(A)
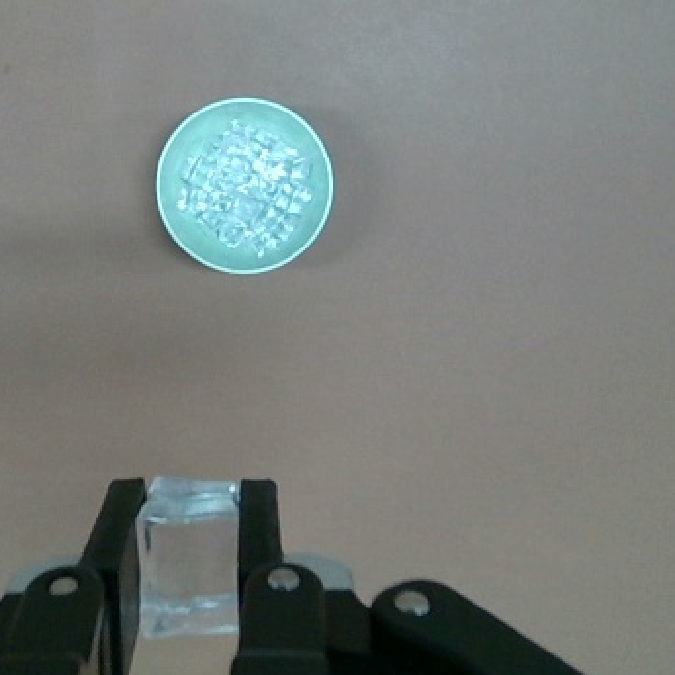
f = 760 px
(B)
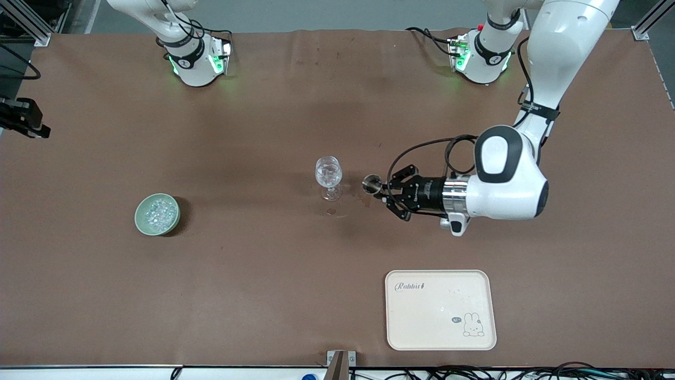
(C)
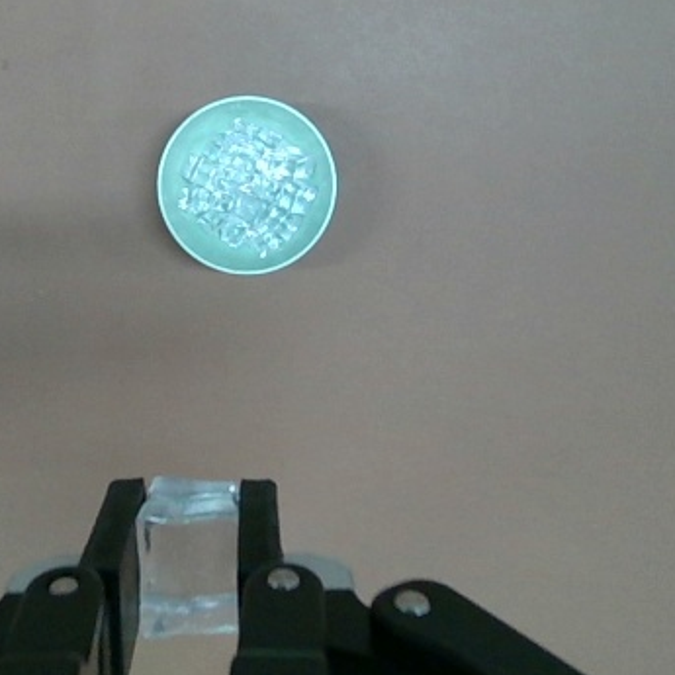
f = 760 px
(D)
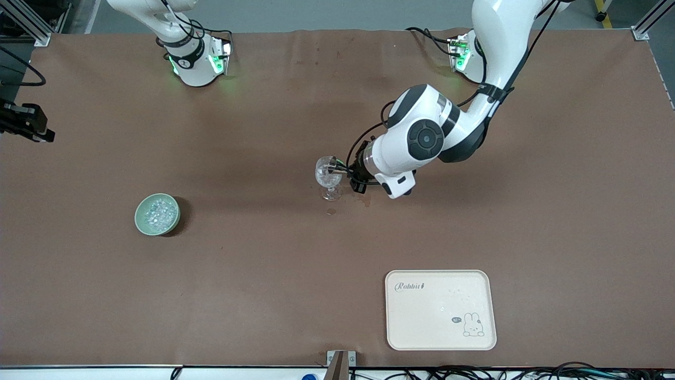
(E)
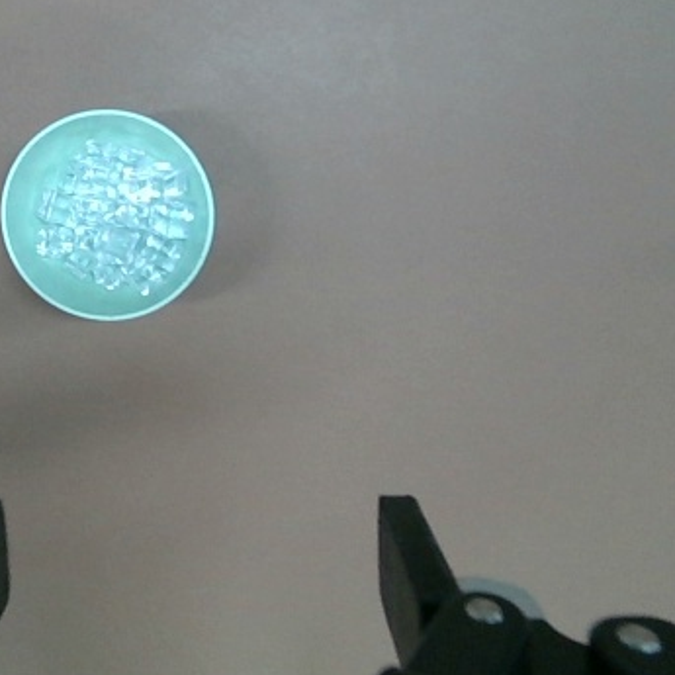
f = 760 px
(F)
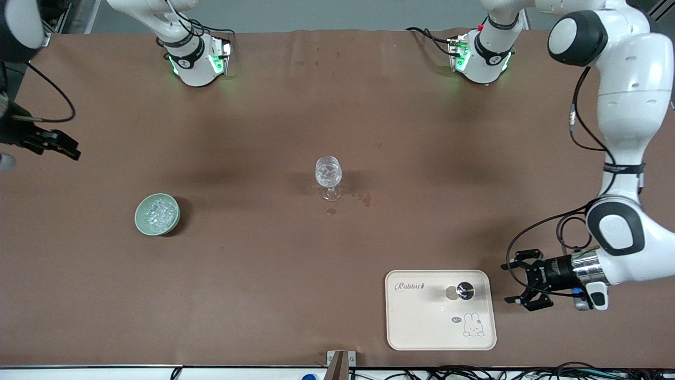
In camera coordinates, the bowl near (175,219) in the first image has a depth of 60 cm.
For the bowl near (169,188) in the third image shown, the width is 14 cm.
